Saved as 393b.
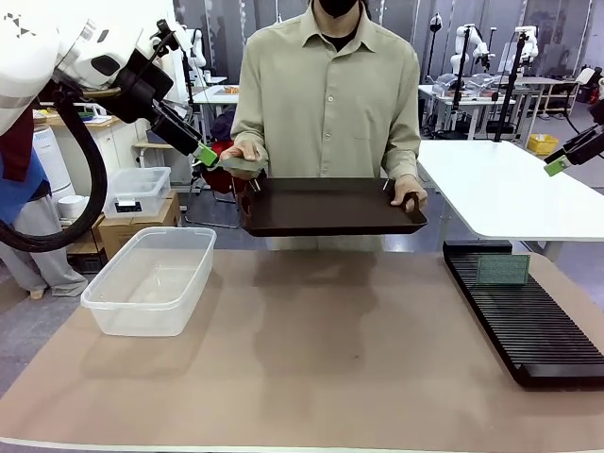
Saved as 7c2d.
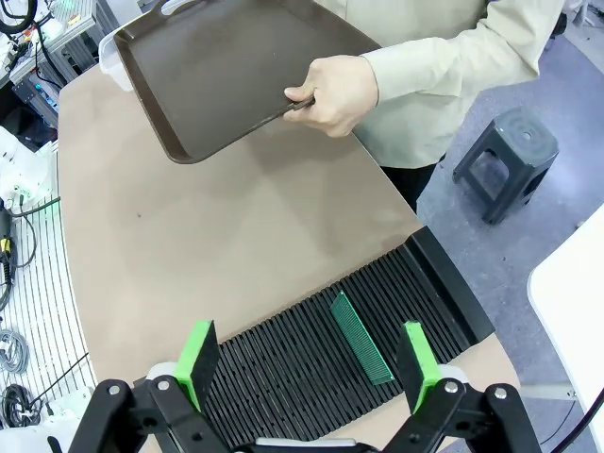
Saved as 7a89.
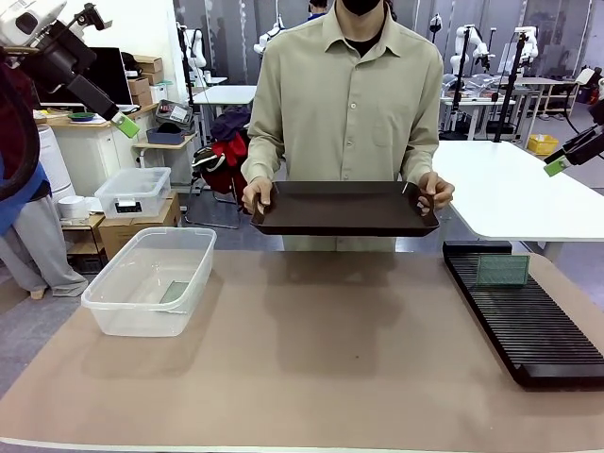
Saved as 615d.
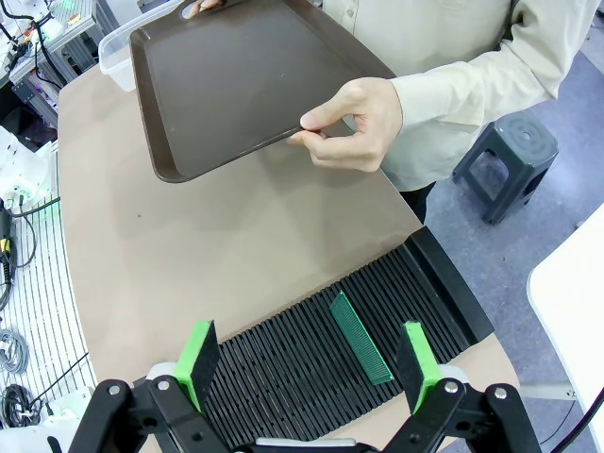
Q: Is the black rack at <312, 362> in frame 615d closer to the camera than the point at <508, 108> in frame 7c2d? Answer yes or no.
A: yes
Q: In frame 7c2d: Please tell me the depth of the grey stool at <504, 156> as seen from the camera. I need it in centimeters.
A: ~115.6 centimetres
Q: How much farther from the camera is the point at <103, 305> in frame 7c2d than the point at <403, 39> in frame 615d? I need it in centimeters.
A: 11.4 centimetres
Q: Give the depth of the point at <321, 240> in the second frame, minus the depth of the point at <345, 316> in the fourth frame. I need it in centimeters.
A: 10.2 centimetres
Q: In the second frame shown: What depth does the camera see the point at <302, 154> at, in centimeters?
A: ~58.0 centimetres
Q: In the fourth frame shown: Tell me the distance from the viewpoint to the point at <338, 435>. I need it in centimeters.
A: ~40.0 centimetres
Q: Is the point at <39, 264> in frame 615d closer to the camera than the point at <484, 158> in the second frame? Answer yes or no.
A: yes
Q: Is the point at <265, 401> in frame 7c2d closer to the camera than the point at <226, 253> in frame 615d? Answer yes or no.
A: yes
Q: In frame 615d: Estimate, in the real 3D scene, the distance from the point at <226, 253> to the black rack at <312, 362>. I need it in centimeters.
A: ~21.7 centimetres
